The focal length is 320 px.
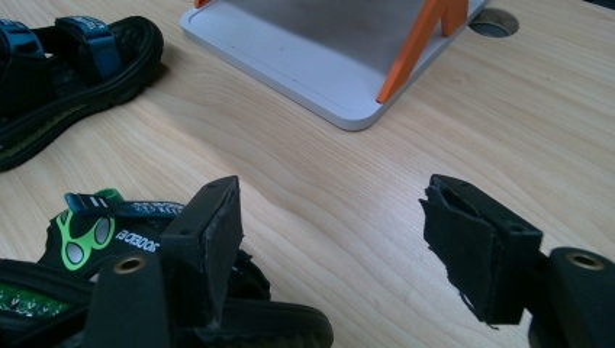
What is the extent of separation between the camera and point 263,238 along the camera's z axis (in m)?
0.214

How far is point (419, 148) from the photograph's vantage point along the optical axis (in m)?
0.243

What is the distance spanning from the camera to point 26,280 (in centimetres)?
13.5

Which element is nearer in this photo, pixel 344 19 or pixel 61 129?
pixel 61 129

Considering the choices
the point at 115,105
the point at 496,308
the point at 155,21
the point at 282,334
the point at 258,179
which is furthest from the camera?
the point at 155,21

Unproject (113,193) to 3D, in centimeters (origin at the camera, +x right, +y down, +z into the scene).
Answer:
(-12.7, 1.3, 20.6)

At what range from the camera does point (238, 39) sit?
311 mm

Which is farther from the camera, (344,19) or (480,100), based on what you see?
(344,19)

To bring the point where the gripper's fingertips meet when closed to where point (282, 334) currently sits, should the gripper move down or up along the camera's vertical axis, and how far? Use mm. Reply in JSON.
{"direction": "down", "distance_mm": 46}

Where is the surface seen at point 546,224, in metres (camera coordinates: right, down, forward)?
(0.158, 0.033, 0.206)

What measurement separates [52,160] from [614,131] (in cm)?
44.7

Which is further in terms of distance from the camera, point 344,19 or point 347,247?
point 344,19

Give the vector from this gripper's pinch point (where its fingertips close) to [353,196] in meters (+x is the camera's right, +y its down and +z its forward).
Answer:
(0.024, 0.010, 0.113)

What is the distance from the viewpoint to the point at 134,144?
26.3 centimetres

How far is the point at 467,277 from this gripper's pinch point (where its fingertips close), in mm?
50

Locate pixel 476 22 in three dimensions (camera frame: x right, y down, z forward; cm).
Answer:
(17.2, -15.4, 31.8)

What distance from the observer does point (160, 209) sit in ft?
0.530

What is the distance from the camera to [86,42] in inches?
9.76

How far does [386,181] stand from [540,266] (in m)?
0.163

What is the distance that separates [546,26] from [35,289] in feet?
1.432

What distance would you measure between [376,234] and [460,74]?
0.174 m

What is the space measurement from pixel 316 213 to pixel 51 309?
147mm

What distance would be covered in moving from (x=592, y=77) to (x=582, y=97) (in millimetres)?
29

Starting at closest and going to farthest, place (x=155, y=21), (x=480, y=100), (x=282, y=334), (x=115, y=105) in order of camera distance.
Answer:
(x=282, y=334) → (x=480, y=100) → (x=115, y=105) → (x=155, y=21)

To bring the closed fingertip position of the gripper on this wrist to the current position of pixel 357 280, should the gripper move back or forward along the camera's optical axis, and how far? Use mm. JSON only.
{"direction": "forward", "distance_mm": 83}

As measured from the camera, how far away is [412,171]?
0.233 metres

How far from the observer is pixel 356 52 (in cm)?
28.8
